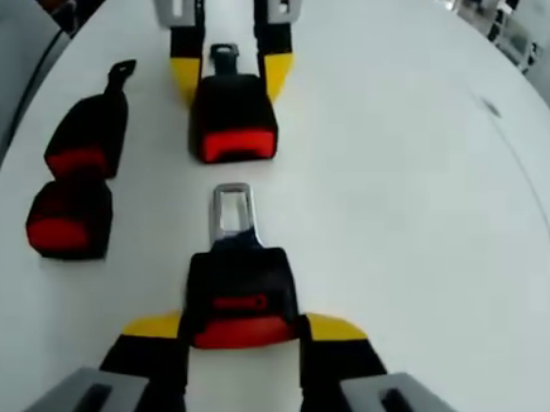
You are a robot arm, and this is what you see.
Looking through the camera, the spot at (139, 187) is about 0.155 m away.
The camera is separated from the spot at (182, 177) by 0.163 m.
The z-distance from the camera to the spot at (89, 148) is 0.130 m.
A straight line from the spot at (67, 89) to the spot at (89, 148) would be 0.152 m long.
The straight-line distance between the spot at (363, 161) and the spot at (139, 187) is 0.157 m.
